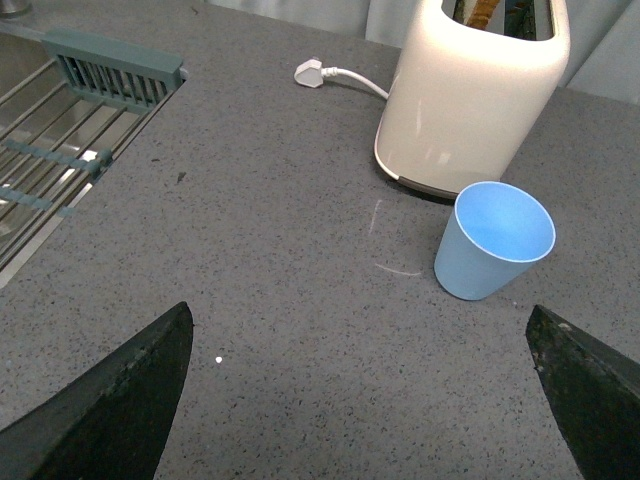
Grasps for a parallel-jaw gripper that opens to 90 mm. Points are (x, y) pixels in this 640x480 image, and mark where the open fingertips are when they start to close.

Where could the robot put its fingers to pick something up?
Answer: [[441, 211], [541, 271]]

